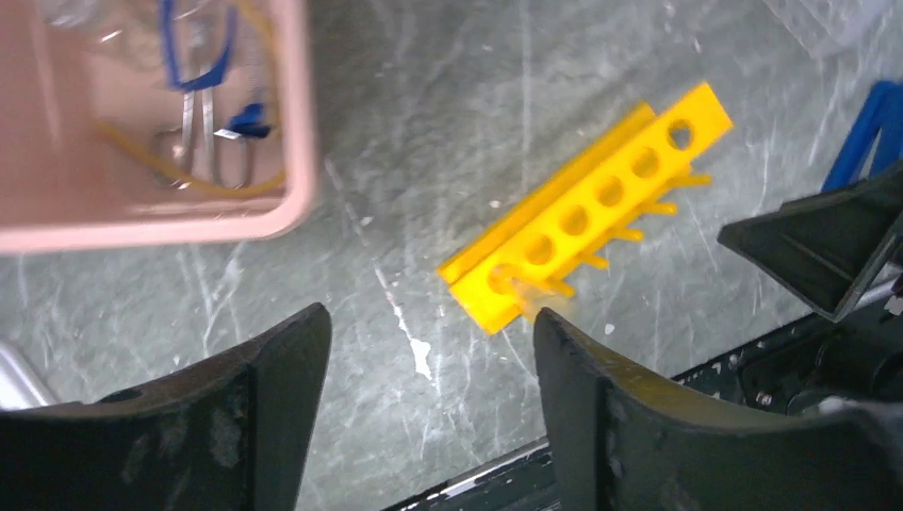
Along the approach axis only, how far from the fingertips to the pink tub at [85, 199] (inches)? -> About 6.5 inches.
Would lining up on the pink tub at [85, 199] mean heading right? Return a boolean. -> false
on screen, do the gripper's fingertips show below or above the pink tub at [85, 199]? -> Below.
